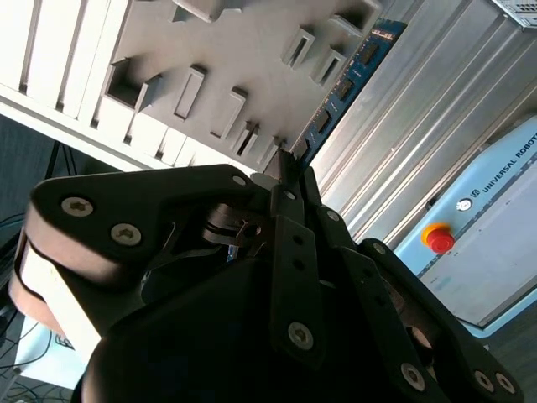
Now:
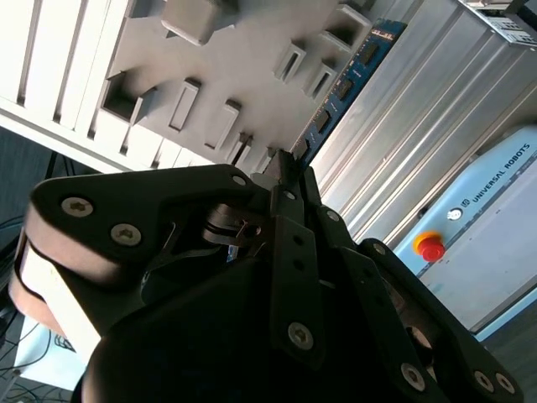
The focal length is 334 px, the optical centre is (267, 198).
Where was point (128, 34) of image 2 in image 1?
[134, 17]
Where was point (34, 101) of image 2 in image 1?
[37, 88]
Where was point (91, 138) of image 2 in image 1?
[95, 126]
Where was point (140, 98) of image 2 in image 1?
[145, 85]
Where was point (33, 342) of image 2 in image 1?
[33, 341]
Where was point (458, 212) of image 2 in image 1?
[468, 203]
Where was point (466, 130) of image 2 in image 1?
[476, 119]
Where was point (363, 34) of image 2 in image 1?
[373, 19]
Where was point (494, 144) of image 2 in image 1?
[505, 133]
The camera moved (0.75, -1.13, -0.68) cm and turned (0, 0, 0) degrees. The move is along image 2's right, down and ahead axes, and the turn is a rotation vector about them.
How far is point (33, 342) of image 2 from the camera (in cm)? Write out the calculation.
Same point in image 1: (33, 341)
Lens distortion: small
Corrected for the turn = (33, 341) rotated by (0, 0, 0) degrees = (33, 341)
Disparity in y = 341 − 342 = -1 px, too small to triangulate
Estimated depth ≈ 165.0 cm
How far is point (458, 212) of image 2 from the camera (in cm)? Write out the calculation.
Same point in image 1: (468, 203)
Lens distortion: small
Corrected for the turn = (468, 203) rotated by (0, 0, 0) degrees = (468, 203)
Disparity in x = 468 − 458 = 10 px
Pixels from centre = 468 − 267 = 201 px
Depth = (focal length × move right − pixels from centre × move ahead) ÷ disparity = (334 × 0.75 − 201 × (-0.68)) ÷ 10 = (250.5 − (-136.68)) ÷ 10 = 387.18 ÷ 10 = 38.7 cm
